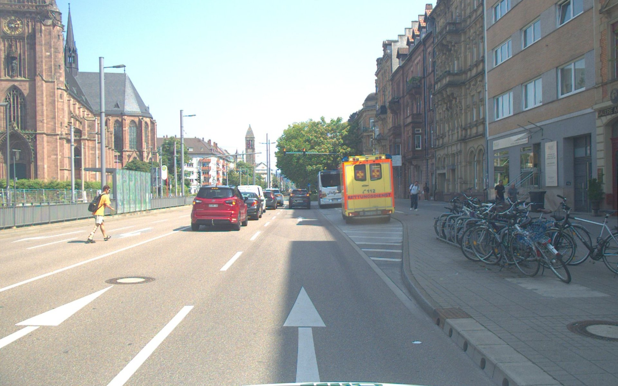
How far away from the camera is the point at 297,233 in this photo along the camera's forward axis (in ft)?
59.5

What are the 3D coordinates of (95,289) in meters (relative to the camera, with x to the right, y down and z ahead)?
(-3.34, 1.45, 7.94)

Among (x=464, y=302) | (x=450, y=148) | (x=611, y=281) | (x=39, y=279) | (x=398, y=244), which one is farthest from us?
(x=450, y=148)

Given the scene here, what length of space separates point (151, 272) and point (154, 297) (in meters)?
2.18

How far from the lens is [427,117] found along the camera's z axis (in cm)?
5262

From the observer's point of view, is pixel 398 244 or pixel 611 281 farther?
pixel 398 244

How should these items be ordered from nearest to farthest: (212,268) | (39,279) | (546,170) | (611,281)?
1. (611,281)
2. (39,279)
3. (212,268)
4. (546,170)

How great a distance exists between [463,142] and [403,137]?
23.5m

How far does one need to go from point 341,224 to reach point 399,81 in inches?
1839

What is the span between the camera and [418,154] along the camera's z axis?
54.3 meters

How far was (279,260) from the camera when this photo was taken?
36.9 feet

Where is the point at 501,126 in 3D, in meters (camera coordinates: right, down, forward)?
(12.24, -3.91, 33.87)

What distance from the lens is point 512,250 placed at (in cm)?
890

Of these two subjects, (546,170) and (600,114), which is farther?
(546,170)

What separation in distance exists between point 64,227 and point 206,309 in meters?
19.1

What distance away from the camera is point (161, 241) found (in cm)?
1511

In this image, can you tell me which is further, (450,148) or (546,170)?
(450,148)

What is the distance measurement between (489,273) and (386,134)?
70.3 m

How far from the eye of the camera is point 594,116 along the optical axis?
23366 millimetres

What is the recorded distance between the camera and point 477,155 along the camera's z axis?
127 ft

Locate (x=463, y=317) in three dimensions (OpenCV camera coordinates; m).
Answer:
(1.68, 1.37, 5.85)

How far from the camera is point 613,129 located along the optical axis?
22.3 m

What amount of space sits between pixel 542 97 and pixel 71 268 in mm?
25705
